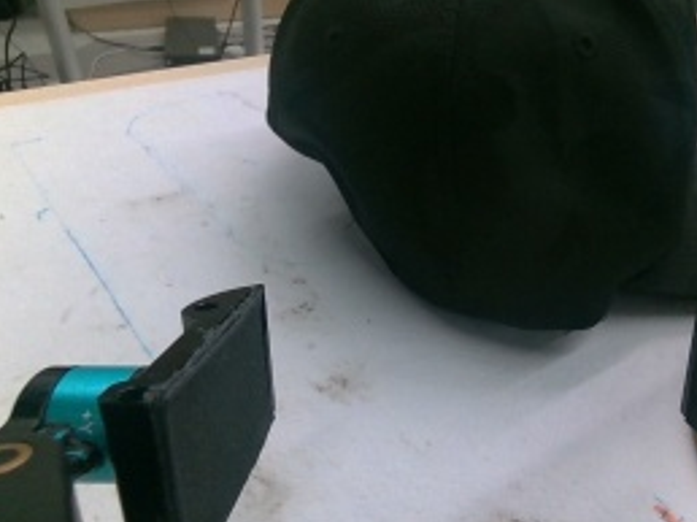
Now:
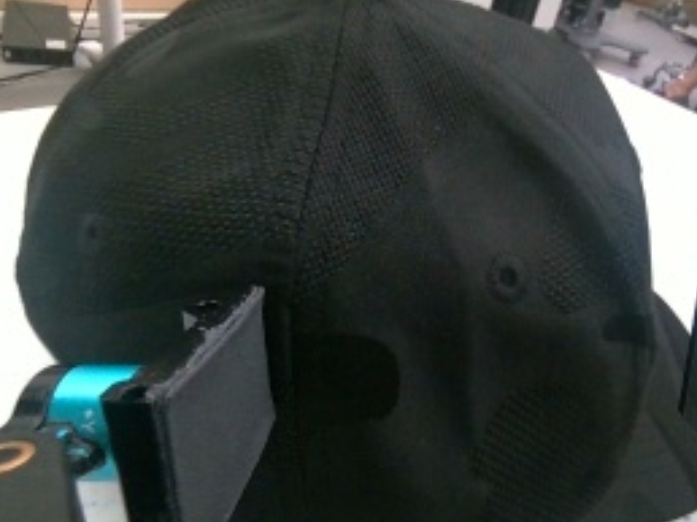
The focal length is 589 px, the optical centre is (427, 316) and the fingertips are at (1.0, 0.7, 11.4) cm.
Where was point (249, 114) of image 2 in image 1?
out of view
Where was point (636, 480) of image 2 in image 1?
out of view
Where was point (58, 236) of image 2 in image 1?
[312, 44]
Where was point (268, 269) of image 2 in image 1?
[439, 37]
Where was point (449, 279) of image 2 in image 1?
[547, 41]
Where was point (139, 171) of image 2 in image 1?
out of view
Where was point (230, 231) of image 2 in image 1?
[417, 21]
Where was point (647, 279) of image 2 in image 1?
[688, 58]
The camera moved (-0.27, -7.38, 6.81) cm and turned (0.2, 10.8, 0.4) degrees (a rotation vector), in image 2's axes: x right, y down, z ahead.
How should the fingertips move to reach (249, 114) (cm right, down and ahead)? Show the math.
Match in image 1: out of view, so can't triangulate
Estimated depth ≈ 11.4 cm
Right of the camera = (x − centre x) × depth ÷ focal length = (249 − 427) × 11.4 ÷ 589 = -3.4 cm
Down from the camera = (y − centre y) × depth ÷ focal length = (114 − 316) × 11.4 ÷ 589 = -3.9 cm
From the fingertips = (right, down, depth) − fingertips = (-3.4, -3.9, 11.4) − (1.0, 0.7, 11.4) = (-4.4, -4.6, 0.0) cm
If I closed now, would that point be between the fingertips? no
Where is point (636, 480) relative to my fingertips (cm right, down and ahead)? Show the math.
Match in image 1: out of view, so can't triangulate
Estimated depth ≈ 19.5 cm
Right of the camera = (x − centre x) × depth ÷ focal length = (636 − 427) × 19.5 ÷ 589 = 6.9 cm
Down from the camera = (y − centre y) × depth ÷ focal length = (480 − 316) × 19.5 ÷ 589 = 5.4 cm
From the fingertips = (right, down, depth) − fingertips = (6.9, 5.4, 19.5) − (1.0, 0.7, 11.4) = (5.9, 4.7, 8.1) cm
If I closed now, would that point be between the fingertips? no
